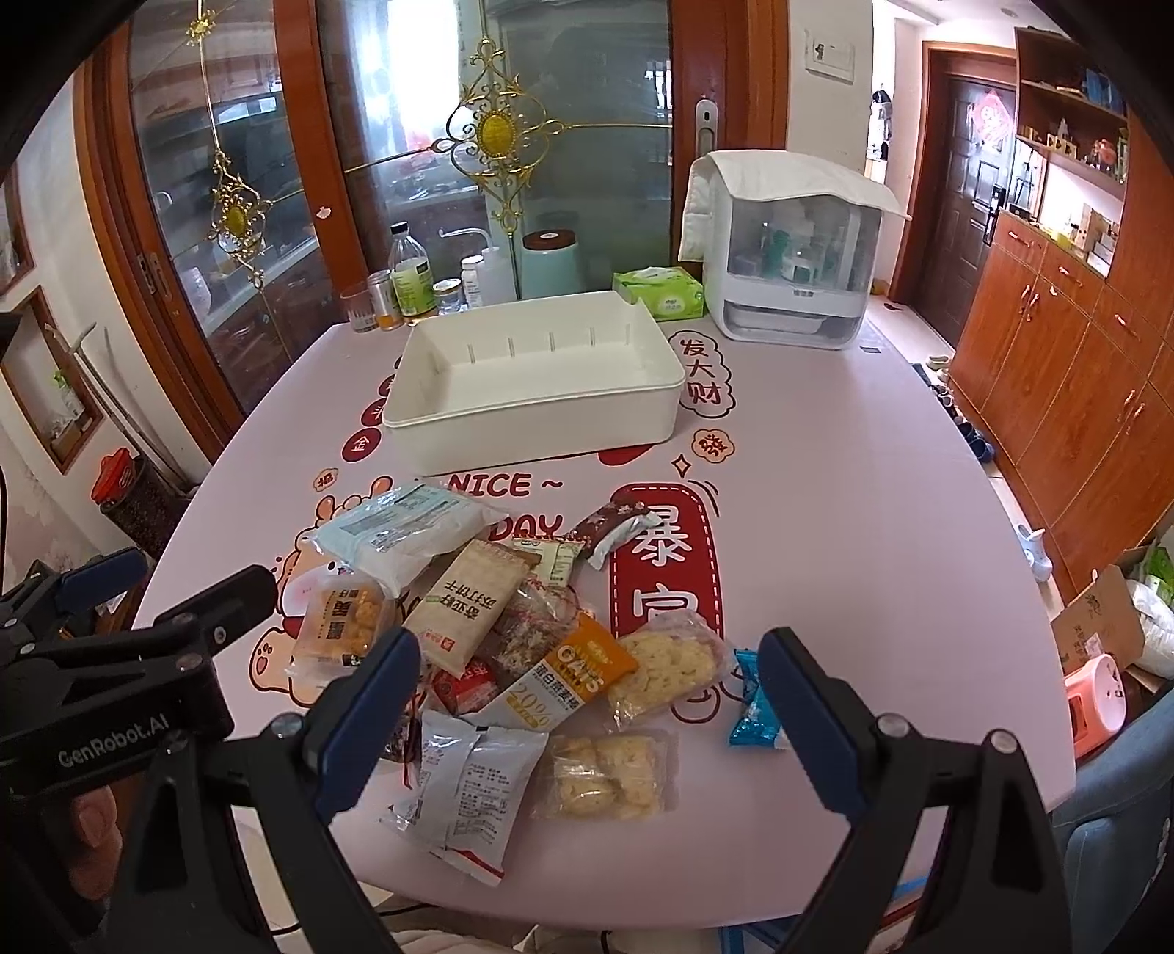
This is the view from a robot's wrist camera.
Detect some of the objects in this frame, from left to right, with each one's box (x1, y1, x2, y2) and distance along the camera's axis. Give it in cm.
- white blue plastic package: [310, 483, 505, 599], 34.2 cm
- white plastic bin: [382, 291, 685, 475], 58.0 cm
- green labeled bottle: [389, 222, 435, 324], 65.6 cm
- beige cracker packet: [404, 539, 530, 677], 31.8 cm
- beige cracker packet: [464, 613, 638, 732], 28.6 cm
- teal canister: [520, 229, 586, 299], 63.3 cm
- brown candy wrapper: [566, 495, 661, 570], 40.4 cm
- green tissue pack: [613, 266, 705, 321], 64.2 cm
- blue snack wrapper: [729, 649, 790, 749], 27.4 cm

